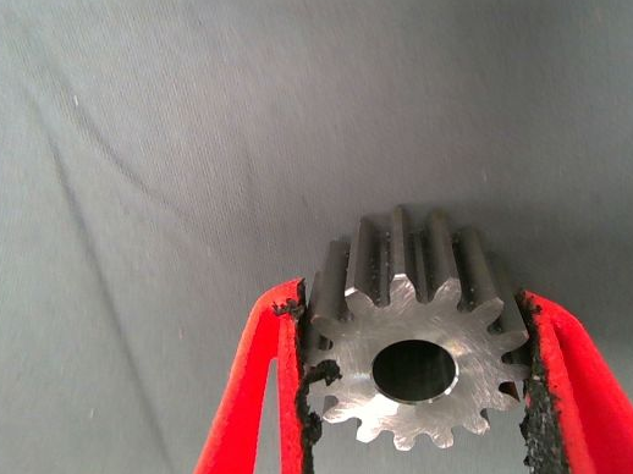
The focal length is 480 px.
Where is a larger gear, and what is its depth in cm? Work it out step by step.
Pixel: (418, 323)
Opposite edges: (312, 328), (524, 328)
Size in pixels = 524 - 312 = 212 px
Physical size ~ 3.6 cm
Depth = focal length * physical size / size in pixels = 480 * 3.6 / 212 = 8.2 cm
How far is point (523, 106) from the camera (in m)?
0.096
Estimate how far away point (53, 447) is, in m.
0.160
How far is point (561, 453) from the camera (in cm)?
6.5
